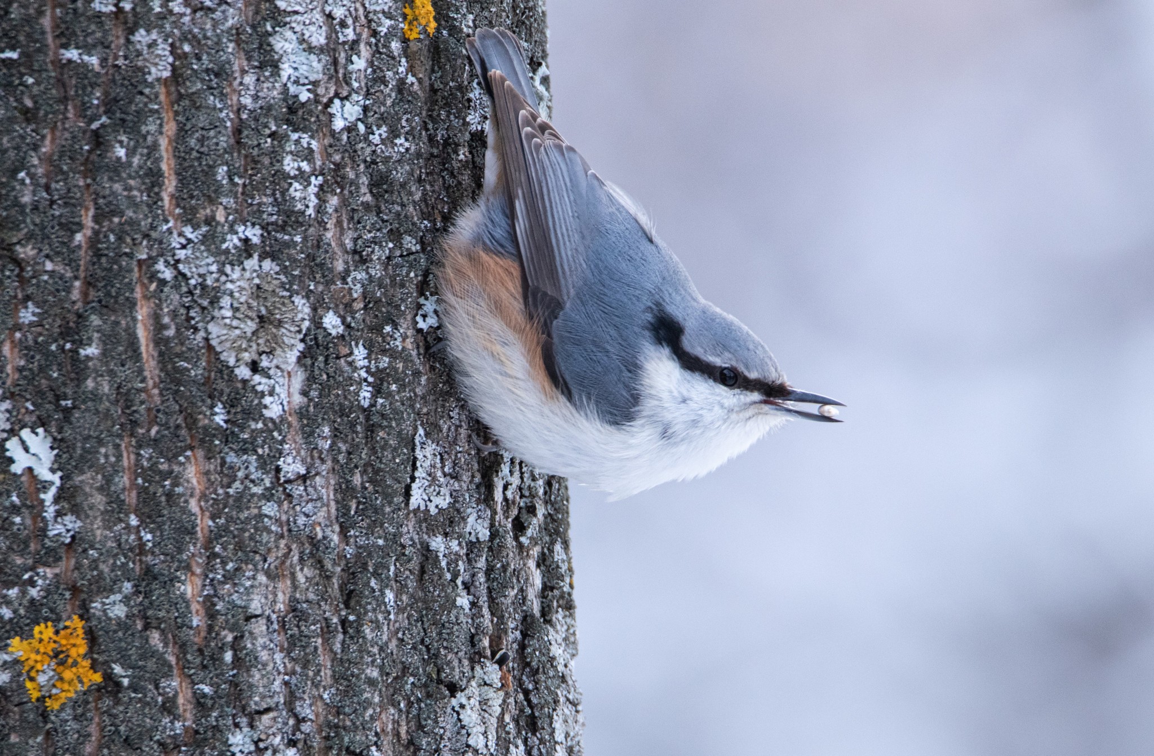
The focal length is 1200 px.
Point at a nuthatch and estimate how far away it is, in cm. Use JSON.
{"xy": [591, 316], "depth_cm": 29.0}
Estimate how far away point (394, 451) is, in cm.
25.4
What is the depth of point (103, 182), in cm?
22.0
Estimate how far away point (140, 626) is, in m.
0.227
